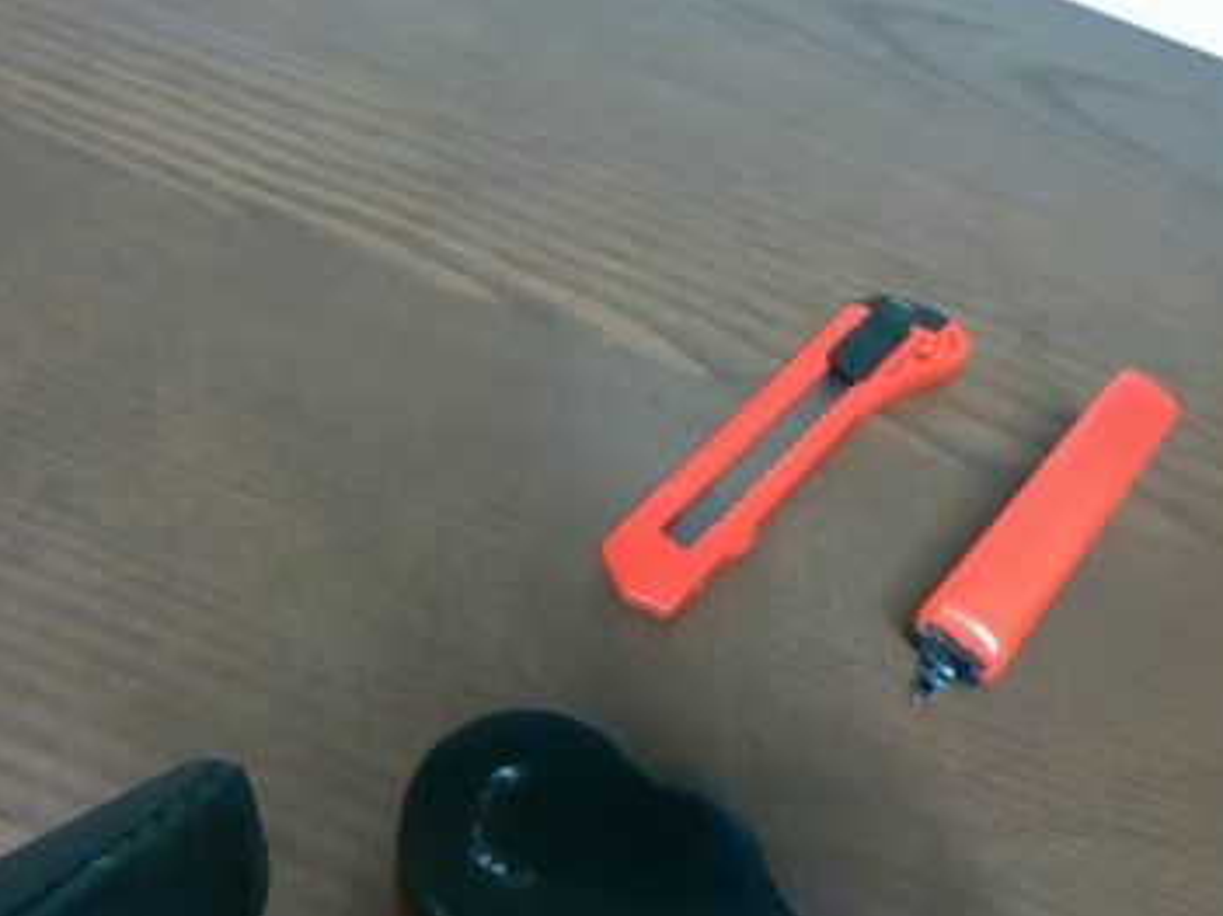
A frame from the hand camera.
Find the true width of the red marker seen at (984, 607). Give it in m. A rough figure will do. Answer: Approximately 0.02m.
Which of the red cutter seen at (890, 346) and the red marker seen at (984, 607) is at the front, depth-wise? Answer: The red marker.
What is the direct line distance between the red cutter seen at (890, 346) and the red marker seen at (984, 607), in m? A rough figure will do. Answer: Approximately 0.10m.
